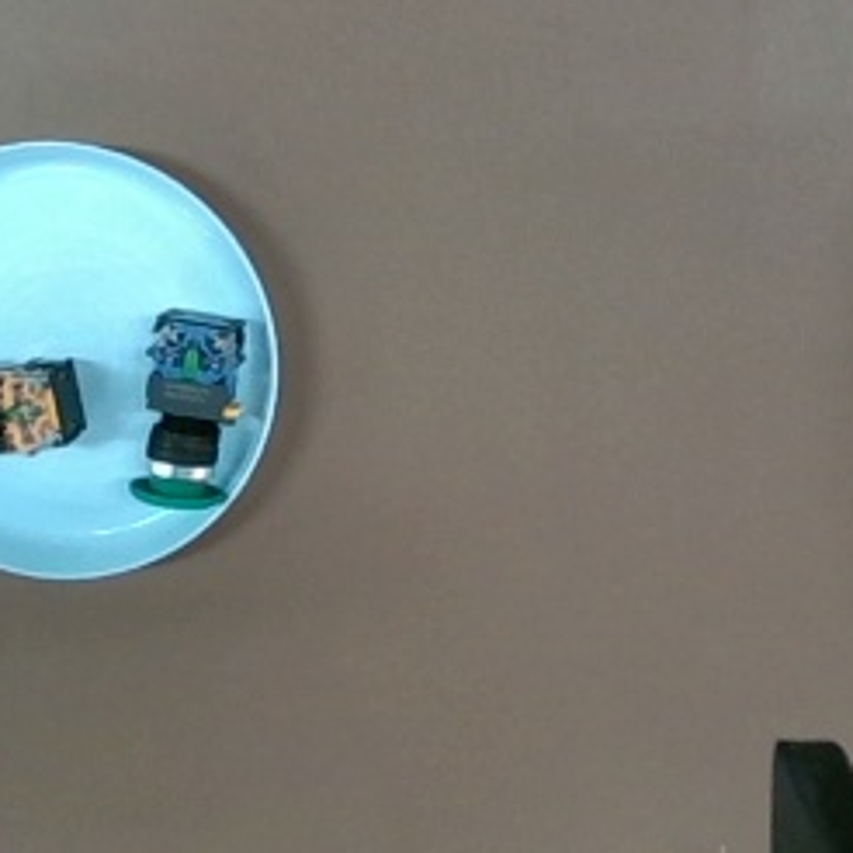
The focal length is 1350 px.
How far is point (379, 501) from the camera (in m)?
0.577
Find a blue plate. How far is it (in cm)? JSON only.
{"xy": [43, 234], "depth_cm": 56.5}
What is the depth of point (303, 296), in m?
0.568
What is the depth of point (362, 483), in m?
0.577
